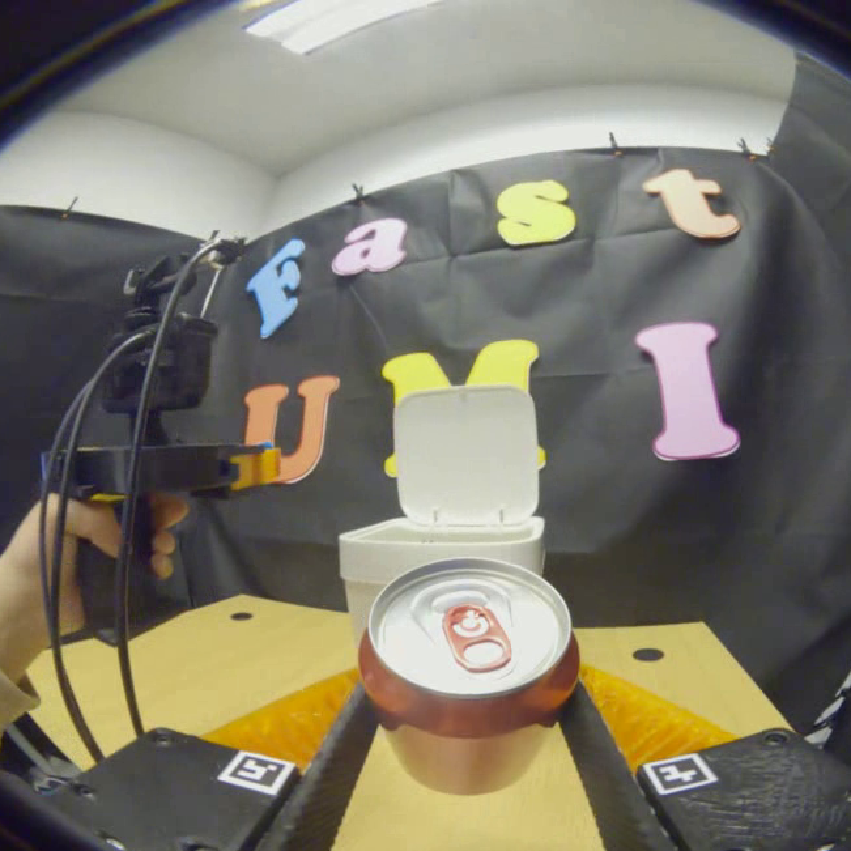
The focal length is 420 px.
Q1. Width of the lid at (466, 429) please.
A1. 18.4 cm

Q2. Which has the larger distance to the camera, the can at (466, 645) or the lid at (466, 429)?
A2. the lid

